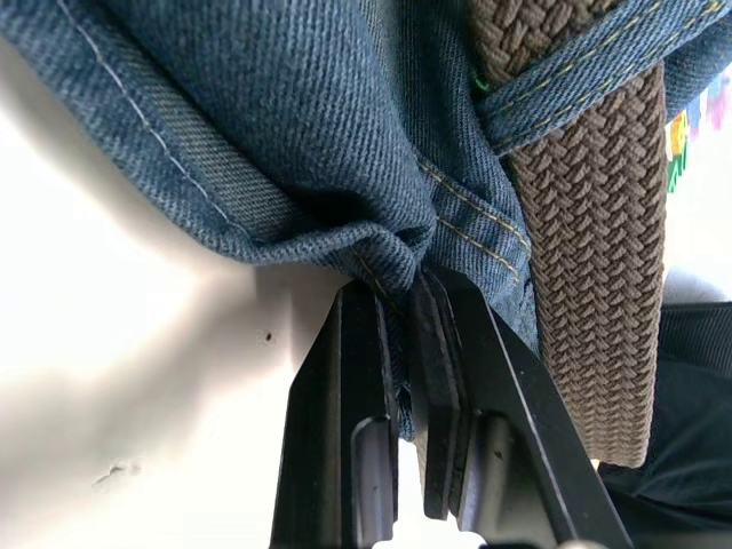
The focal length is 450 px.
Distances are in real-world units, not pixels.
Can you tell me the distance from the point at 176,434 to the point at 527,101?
9.3 centimetres

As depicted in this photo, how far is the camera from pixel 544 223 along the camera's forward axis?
0.106m

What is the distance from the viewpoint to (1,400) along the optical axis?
64 millimetres

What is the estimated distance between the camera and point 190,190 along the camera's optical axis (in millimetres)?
66

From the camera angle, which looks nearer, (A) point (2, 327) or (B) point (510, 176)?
(A) point (2, 327)

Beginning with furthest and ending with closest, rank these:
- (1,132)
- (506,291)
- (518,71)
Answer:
(506,291), (518,71), (1,132)

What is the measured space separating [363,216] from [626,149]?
5.8cm

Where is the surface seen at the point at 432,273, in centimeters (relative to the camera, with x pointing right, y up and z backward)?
(1.3, -0.1, -8.4)

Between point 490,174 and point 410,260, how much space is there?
2.9cm

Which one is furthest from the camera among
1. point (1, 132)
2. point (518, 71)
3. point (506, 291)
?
point (506, 291)

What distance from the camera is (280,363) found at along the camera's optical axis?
100mm

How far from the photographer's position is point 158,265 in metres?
0.075

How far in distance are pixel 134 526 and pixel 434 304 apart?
71 millimetres

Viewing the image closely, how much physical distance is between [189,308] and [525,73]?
7.5 cm

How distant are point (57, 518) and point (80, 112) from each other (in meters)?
0.066

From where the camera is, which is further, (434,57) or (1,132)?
(434,57)

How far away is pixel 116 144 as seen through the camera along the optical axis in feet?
0.198

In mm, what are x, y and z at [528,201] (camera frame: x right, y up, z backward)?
(38, 16, -103)

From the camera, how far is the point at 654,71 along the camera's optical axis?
0.082 metres

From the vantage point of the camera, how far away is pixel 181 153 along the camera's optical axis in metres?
0.064

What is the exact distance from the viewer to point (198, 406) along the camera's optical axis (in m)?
0.088

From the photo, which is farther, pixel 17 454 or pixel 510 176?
pixel 510 176

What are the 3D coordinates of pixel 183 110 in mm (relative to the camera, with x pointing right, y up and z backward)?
(-26, 23, -63)
